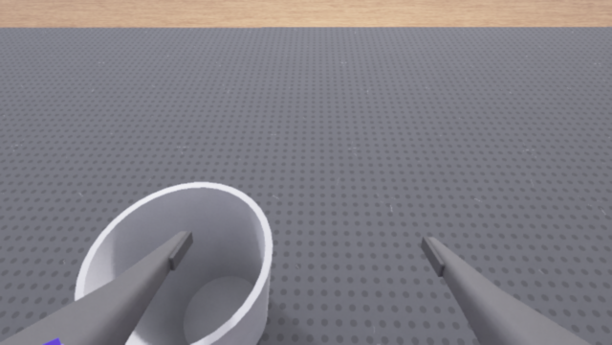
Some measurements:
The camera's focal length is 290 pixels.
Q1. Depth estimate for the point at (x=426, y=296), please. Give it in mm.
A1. 200 mm.

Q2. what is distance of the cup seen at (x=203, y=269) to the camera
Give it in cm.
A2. 19 cm.

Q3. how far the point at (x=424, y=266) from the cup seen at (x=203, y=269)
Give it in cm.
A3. 16 cm.

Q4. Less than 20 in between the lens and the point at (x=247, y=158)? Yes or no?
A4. Yes.

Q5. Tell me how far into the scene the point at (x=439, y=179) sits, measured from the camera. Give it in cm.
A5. 27 cm.

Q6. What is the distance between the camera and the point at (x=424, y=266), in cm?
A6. 21 cm.

